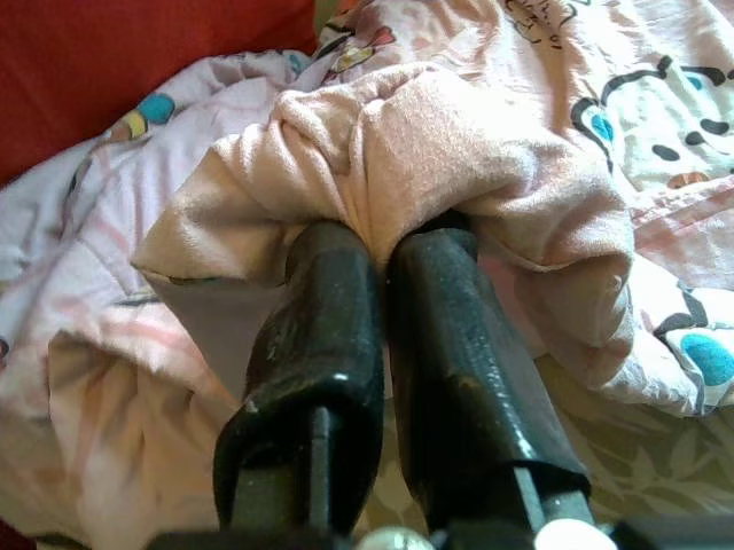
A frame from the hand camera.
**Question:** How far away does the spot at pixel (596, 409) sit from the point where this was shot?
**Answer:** The depth is 309 mm.

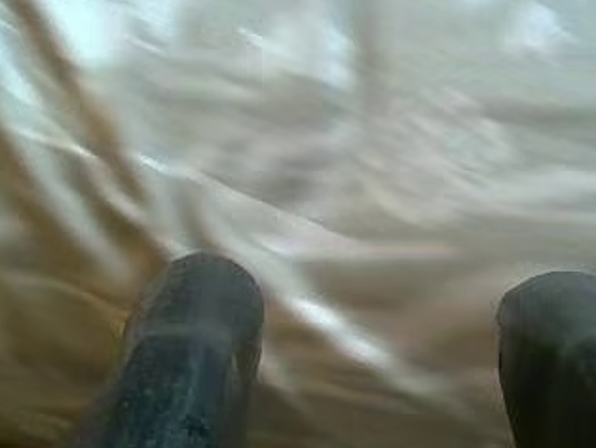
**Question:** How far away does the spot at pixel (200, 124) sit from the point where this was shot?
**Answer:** The depth is 330 mm.

